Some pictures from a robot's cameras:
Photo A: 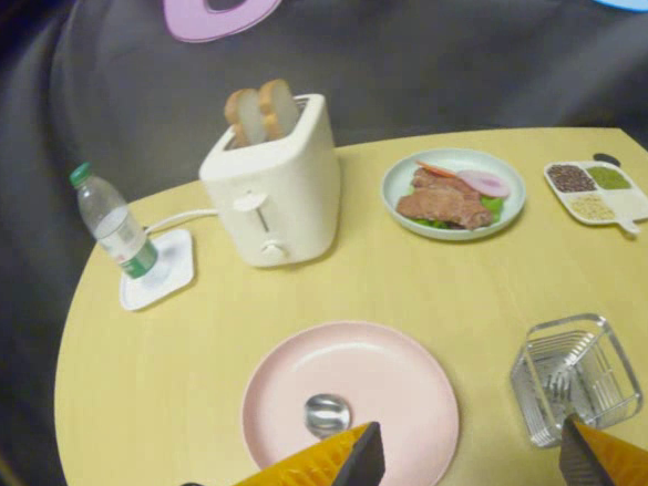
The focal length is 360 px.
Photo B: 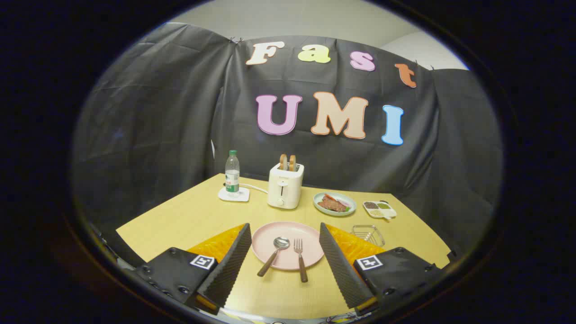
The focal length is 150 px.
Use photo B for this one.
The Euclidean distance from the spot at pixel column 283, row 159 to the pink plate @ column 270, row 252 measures 39.9 cm.
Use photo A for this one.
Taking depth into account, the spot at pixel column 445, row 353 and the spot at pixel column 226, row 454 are 26.2 cm apart.
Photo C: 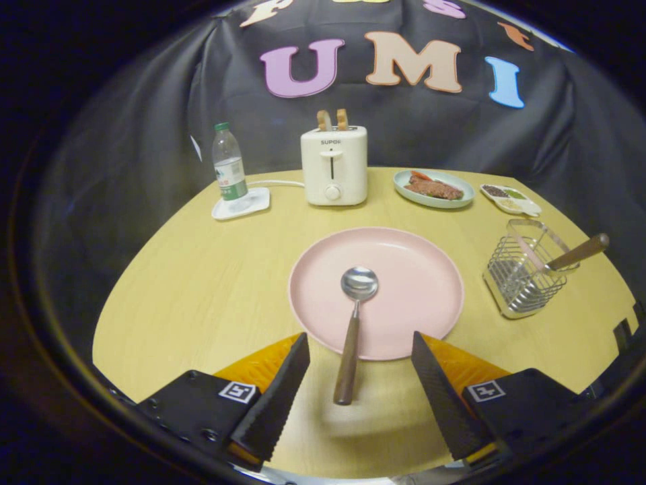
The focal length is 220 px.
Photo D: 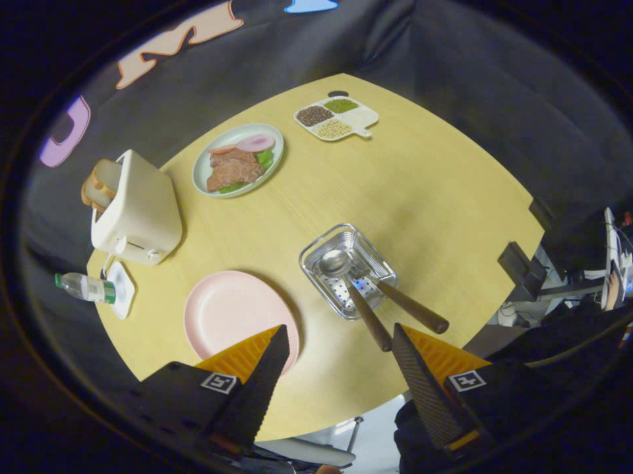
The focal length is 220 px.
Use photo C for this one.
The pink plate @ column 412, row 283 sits 25.1 cm from the camera.
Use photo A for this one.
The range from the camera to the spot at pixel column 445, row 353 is 32.6 cm.
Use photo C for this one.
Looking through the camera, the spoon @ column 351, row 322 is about 19.3 cm away.
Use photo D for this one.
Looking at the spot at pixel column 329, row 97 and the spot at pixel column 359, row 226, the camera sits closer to the spot at pixel column 359, row 226.
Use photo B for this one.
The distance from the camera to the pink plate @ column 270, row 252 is 32.1 cm.
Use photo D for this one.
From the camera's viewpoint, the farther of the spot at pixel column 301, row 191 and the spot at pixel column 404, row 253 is the spot at pixel column 301, row 191.
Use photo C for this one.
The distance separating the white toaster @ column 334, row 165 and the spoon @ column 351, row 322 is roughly 29.8 cm.
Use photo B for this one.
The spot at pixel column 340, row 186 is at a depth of 89.9 cm.
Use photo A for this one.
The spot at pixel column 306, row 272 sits 44.9 cm from the camera.
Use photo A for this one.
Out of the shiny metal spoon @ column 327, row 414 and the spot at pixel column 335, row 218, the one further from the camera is the spot at pixel column 335, row 218.
